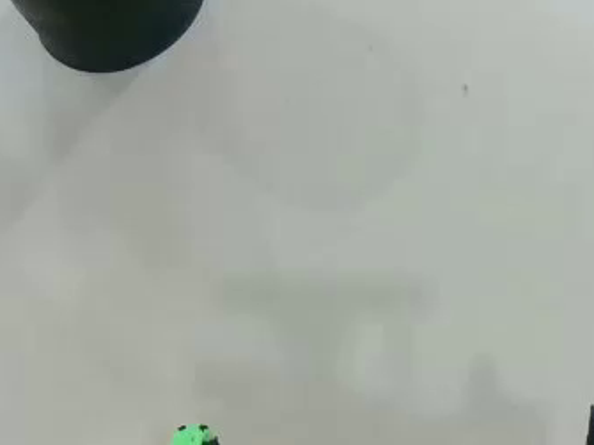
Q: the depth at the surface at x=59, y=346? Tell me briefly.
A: About 24.7 cm from the camera.
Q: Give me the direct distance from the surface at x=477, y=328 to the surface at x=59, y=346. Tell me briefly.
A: 16.9 cm
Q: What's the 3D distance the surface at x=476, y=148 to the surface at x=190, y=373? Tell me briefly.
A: Roughly 14.7 cm.
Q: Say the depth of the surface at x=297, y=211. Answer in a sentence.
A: I'd estimate 25.5 cm.
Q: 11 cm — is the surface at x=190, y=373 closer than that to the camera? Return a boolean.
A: false
